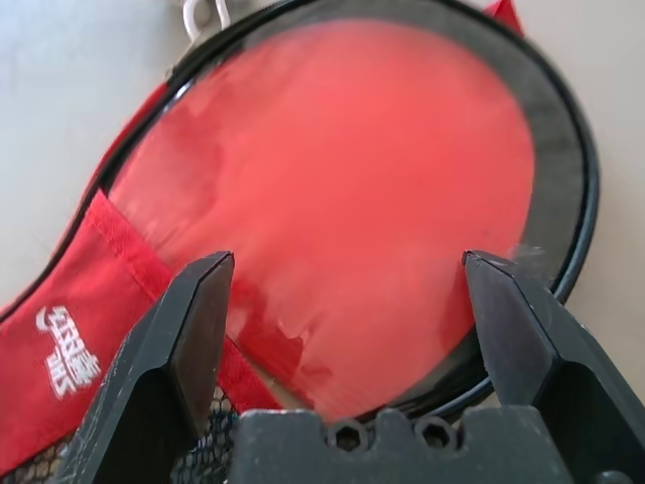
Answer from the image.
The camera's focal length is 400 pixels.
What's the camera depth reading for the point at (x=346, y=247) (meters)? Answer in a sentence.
Its depth is about 0.131 m.
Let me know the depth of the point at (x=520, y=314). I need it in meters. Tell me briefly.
0.088 m, roughly.
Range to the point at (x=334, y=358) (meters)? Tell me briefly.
0.118 m or so.
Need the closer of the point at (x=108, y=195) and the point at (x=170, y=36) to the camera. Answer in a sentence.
The point at (x=108, y=195) sits closer.
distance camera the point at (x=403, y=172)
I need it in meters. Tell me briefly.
Approximately 0.139 m.
